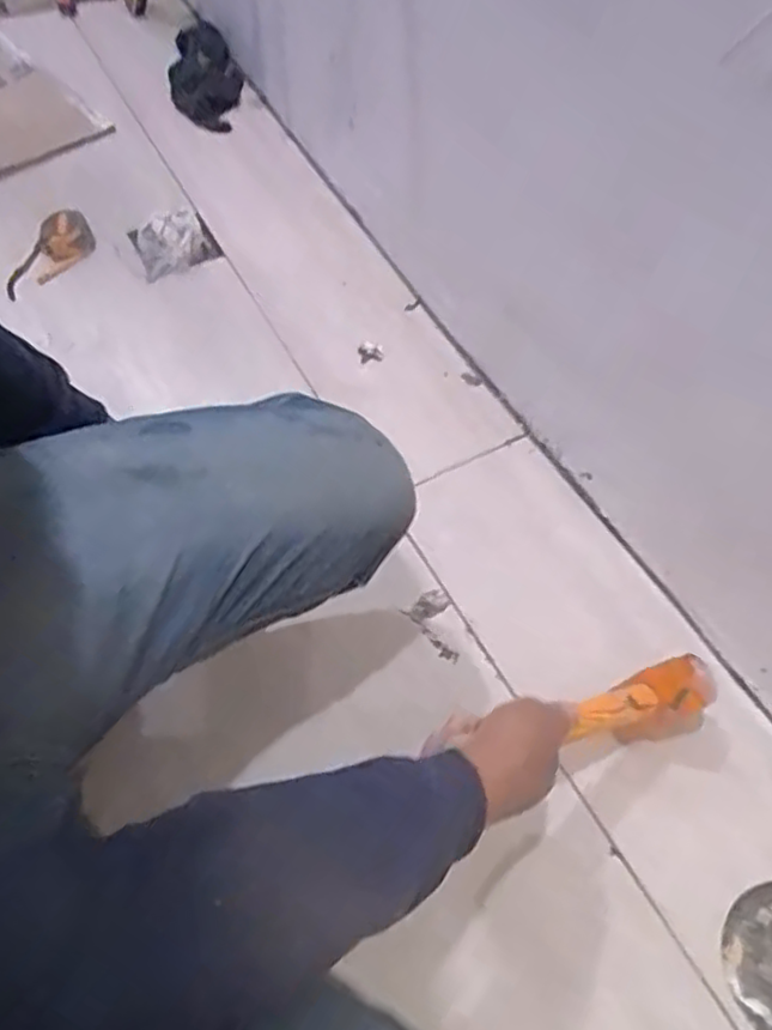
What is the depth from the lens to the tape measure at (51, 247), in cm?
105.4
